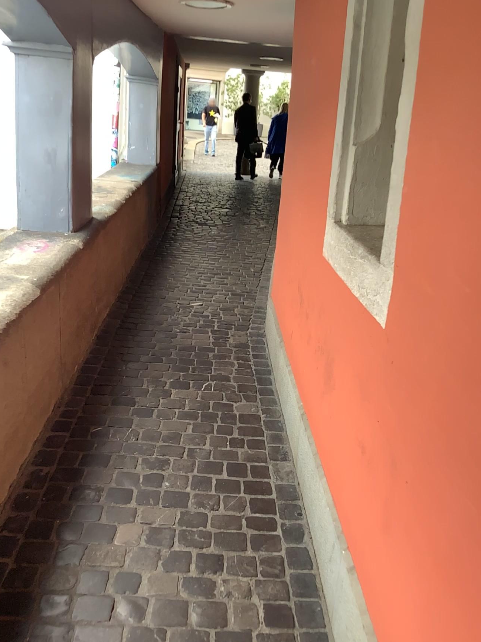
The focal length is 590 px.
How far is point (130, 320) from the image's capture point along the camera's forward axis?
362 centimetres

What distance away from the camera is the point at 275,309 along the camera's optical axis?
321cm

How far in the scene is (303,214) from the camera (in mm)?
2938

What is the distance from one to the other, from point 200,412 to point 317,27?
1.64m

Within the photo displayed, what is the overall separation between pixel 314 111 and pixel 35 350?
1.45m

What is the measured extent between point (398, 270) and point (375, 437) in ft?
1.31

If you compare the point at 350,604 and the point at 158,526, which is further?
the point at 158,526

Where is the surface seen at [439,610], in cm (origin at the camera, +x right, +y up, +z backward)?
(33, -47, -97)

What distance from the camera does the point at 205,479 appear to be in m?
2.17

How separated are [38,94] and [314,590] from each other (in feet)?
8.13

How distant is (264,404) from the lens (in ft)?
9.00

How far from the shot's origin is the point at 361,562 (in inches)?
56.3

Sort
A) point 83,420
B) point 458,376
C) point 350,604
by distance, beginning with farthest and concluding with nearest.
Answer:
1. point 83,420
2. point 350,604
3. point 458,376

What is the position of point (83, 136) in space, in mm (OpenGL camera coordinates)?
(-779, 912, -2939)

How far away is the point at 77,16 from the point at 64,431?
1821 millimetres

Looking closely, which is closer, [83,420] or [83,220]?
[83,420]

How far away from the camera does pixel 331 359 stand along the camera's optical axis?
76.2 inches

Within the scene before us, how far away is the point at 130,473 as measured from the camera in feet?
7.11

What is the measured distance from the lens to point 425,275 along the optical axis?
1136 mm

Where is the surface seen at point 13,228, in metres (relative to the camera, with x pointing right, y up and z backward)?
(-1.11, 0.45, -2.91)

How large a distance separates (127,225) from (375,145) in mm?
2636

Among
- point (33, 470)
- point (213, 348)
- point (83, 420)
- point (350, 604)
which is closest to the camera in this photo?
point (350, 604)

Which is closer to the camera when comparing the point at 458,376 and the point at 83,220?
the point at 458,376
